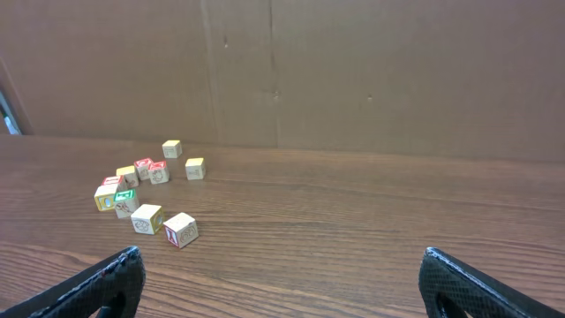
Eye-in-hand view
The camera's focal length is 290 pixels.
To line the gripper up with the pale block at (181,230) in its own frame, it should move 13 centimetres to the left and 16 centimetres down.
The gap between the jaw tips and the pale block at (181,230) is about 30 centimetres.
